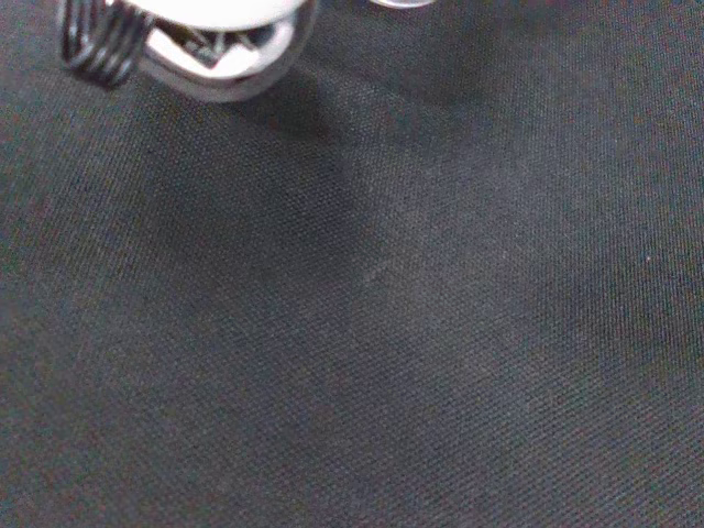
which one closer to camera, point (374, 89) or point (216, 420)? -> point (216, 420)
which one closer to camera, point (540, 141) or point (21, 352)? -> point (21, 352)
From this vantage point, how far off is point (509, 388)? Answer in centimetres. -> roughly 10.7 centimetres
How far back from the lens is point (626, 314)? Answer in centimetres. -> roughly 11.6 centimetres
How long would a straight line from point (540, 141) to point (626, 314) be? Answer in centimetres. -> roughly 3.7 centimetres
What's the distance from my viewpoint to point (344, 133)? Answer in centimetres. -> roughly 12.4 centimetres
